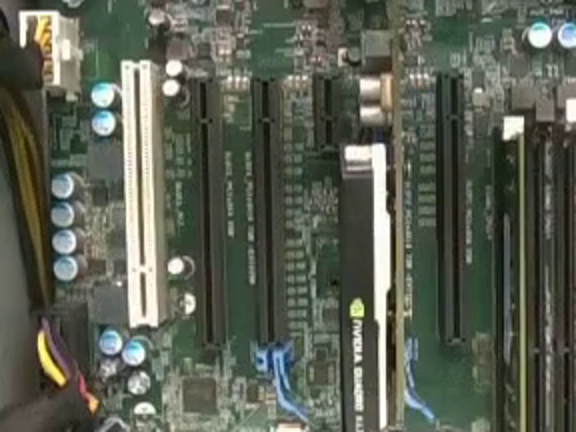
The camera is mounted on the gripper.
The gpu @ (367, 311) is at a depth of 0.19 m.
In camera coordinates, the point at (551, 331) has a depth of 0.26 m.
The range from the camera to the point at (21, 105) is 0.25 m.
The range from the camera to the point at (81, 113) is 0.27 m.
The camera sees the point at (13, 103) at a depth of 0.24 m.
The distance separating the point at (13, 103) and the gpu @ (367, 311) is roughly 0.13 m.
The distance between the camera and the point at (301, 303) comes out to 0.27 m.
